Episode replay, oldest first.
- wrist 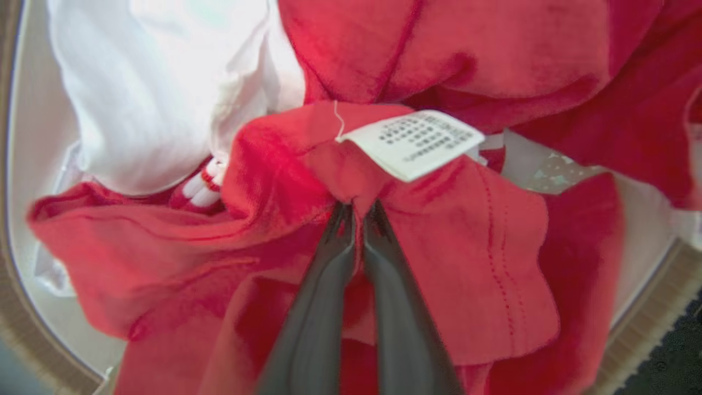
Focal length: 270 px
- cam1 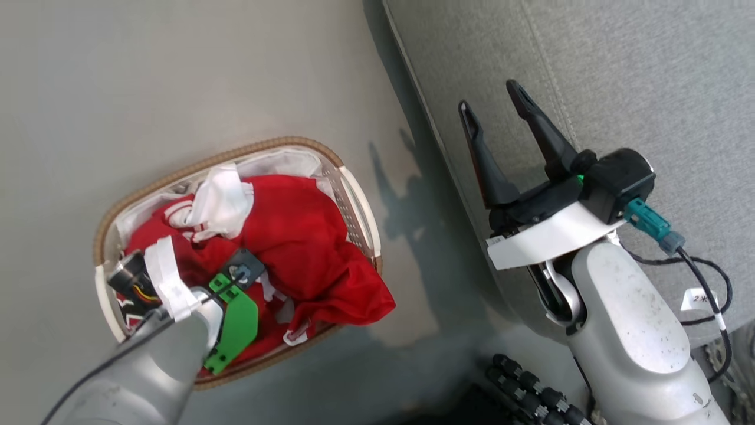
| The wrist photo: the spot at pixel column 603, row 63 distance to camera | 9 centimeters |
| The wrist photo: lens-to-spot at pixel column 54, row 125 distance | 22 centimeters |
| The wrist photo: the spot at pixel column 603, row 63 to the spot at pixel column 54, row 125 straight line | 37 centimeters |
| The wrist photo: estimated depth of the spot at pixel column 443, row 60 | 10 centimeters |
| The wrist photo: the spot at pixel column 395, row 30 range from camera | 10 centimeters |
